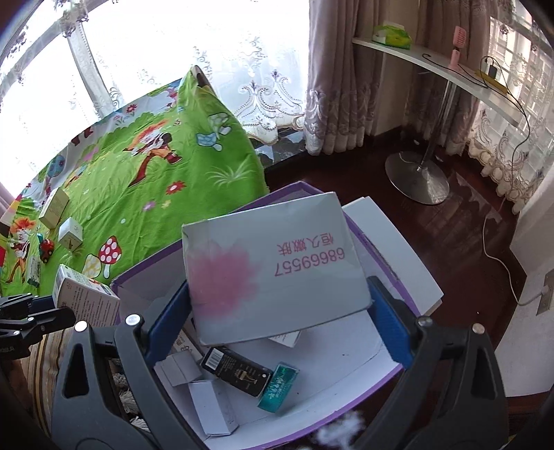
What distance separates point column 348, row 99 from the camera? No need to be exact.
approximately 83 cm
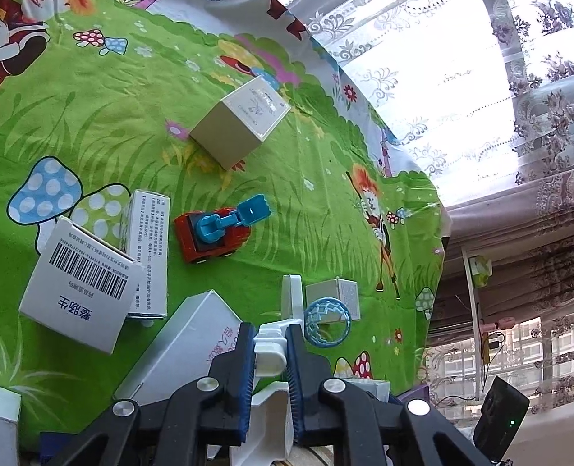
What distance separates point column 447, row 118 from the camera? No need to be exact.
approximately 69 cm
